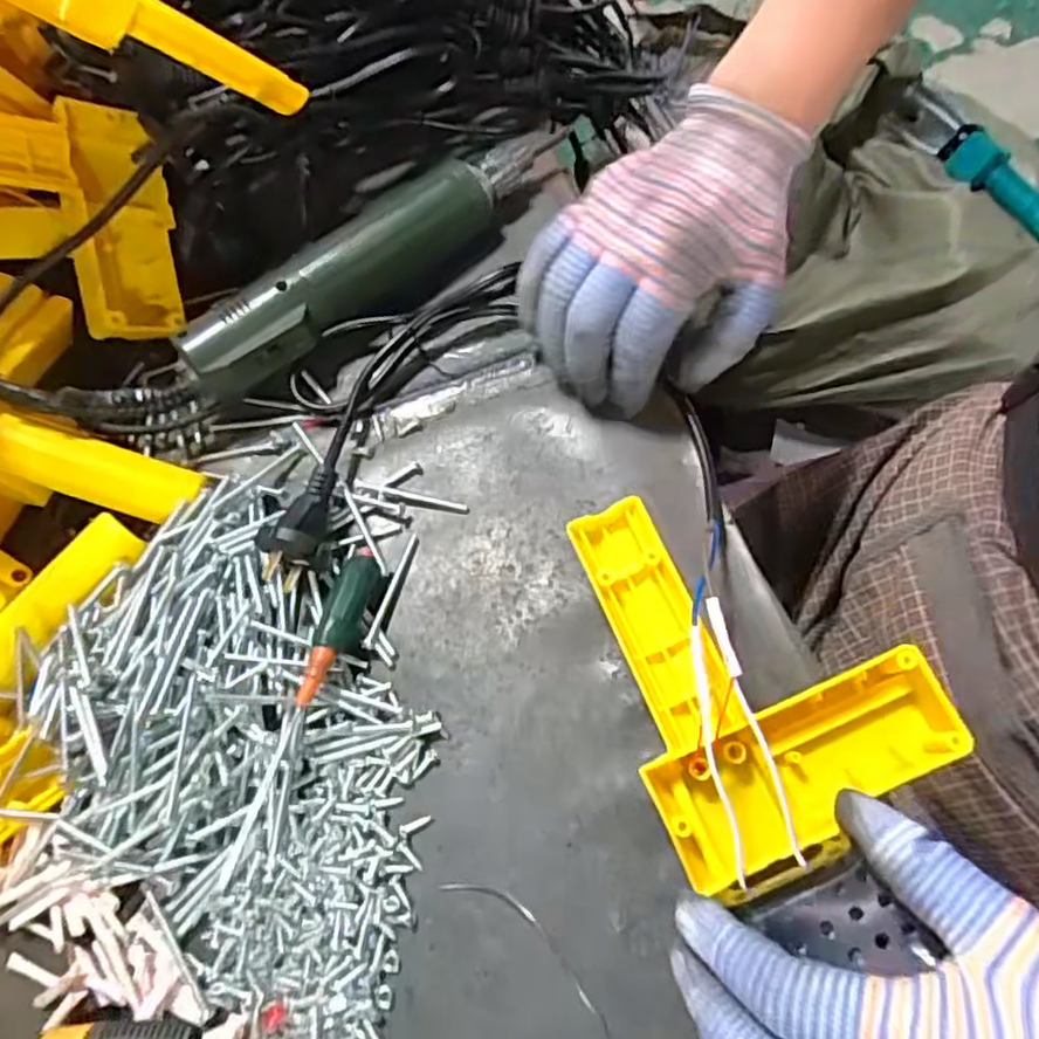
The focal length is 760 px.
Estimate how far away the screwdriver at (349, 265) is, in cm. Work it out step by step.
Opposite edges: (192, 377), (566, 130)
Real size across the line of sight ≈ 24.3 cm
Size in the image = √((566 − 192)² + (377 − 130)²) = 448 px
Depth = focal length × real size ÷ size in the image = 760 × 24.3 ÷ 448 = 41.2 cm
